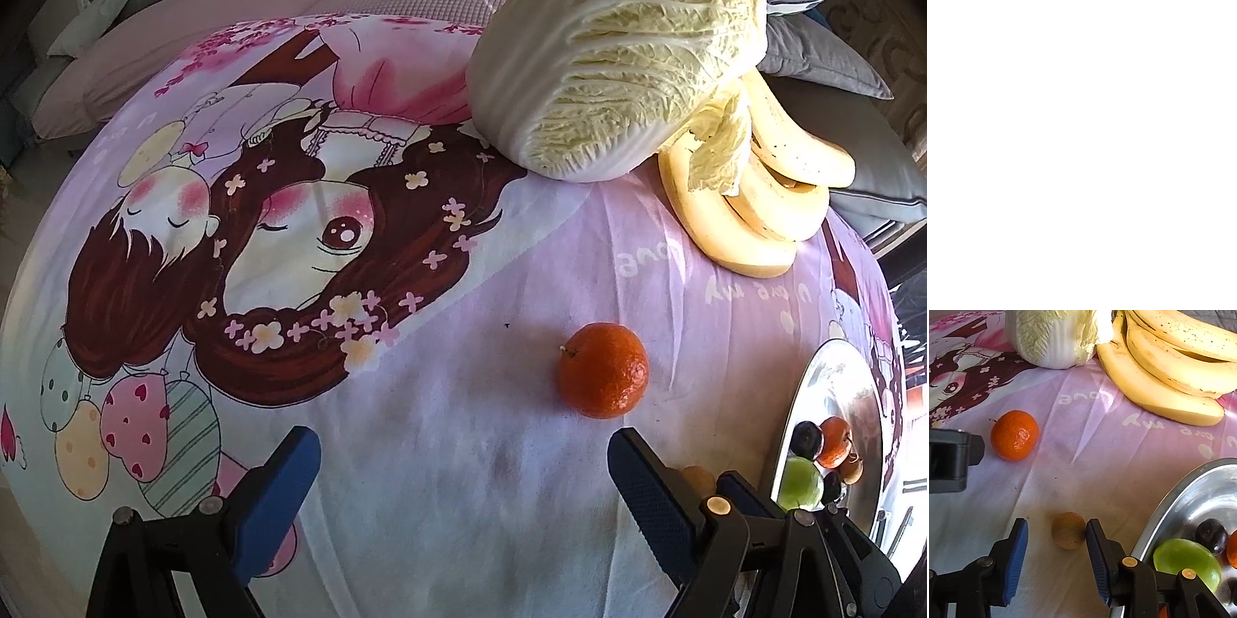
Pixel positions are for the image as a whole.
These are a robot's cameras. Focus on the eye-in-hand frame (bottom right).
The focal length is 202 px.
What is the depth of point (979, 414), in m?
0.19
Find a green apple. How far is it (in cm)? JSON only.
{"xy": [1187, 559], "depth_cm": 9.7}
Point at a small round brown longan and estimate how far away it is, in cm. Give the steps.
Pixel: (1068, 531)
Opposite edges: (1068, 512), (1068, 550)
Apparent span = 550 − 512 = 38 px
Real span ≈ 2.5 cm
Distance from the camera = focal length × real span ÷ apparent span = 202 × 2.5 ÷ 38 = 13.3 cm
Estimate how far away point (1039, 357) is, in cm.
19.7
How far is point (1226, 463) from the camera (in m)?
0.12
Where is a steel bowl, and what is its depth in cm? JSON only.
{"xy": [1175, 501], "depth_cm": 11.1}
